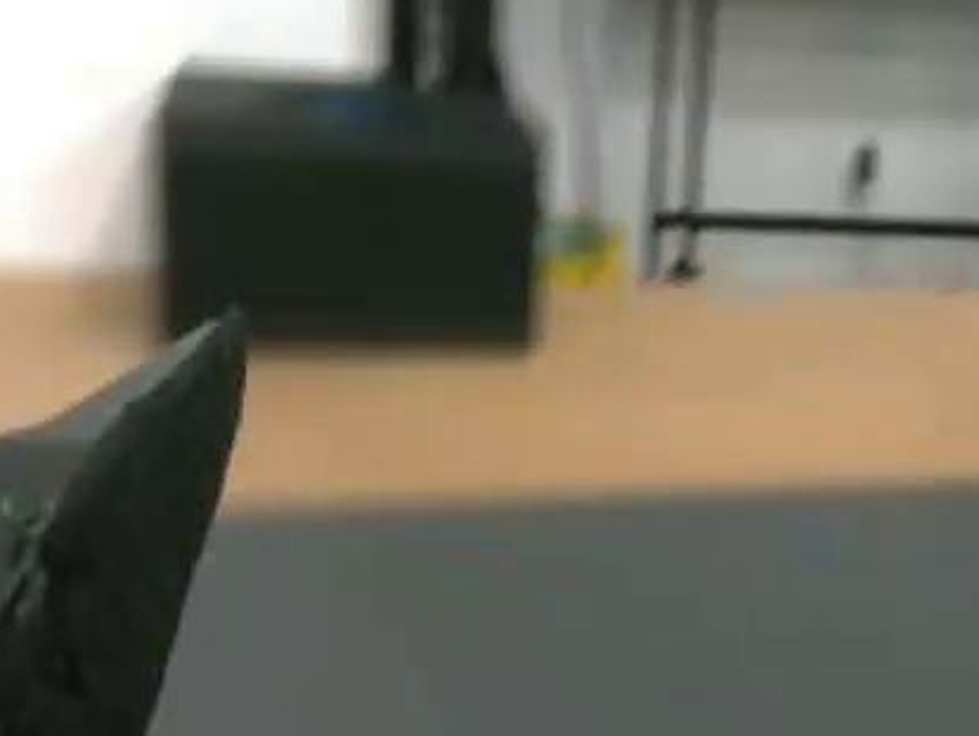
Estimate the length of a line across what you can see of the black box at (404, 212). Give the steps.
Real size ≈ 19.4 cm
Endpoints: (161, 198), (538, 220)
Size in the image = √((538 - 161)² + (220 - 198)²) = 378 px
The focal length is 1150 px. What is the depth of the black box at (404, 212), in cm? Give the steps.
Depth = focal length · real size / size in the image = 1150 · 19.4 / 378 = 59.0 cm
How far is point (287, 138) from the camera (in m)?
0.58
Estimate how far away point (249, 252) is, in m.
0.59
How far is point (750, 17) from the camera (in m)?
3.03
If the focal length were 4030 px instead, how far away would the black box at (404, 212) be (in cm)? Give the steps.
Depth = focal length · real size / size in the image = 4030 · 19.4 / 378 = 206.8 cm
